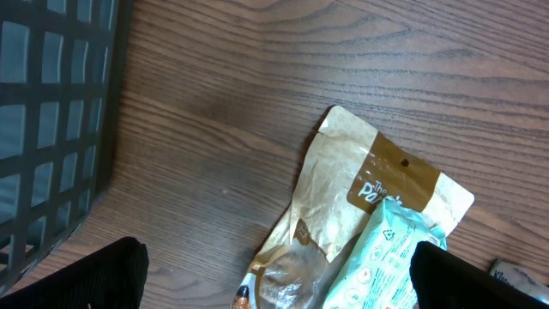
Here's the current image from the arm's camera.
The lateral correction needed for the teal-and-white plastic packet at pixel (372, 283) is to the right.
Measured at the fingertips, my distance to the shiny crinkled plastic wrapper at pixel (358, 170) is 6 inches.
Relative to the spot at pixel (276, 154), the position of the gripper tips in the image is lower.
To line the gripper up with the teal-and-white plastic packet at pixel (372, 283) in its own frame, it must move 4 inches down.
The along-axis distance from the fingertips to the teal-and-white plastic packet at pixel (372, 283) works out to 3 inches.
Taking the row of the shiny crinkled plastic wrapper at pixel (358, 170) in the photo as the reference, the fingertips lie below it.
